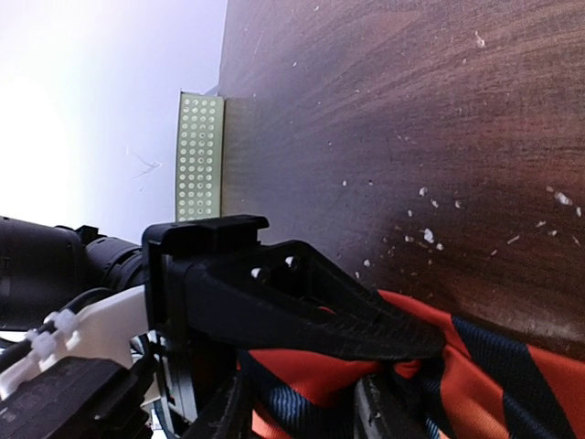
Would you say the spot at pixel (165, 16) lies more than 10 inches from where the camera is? yep
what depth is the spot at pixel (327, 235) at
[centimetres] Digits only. 16.9
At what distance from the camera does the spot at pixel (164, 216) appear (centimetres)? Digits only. 70.4
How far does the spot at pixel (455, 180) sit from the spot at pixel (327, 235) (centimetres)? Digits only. 9.0
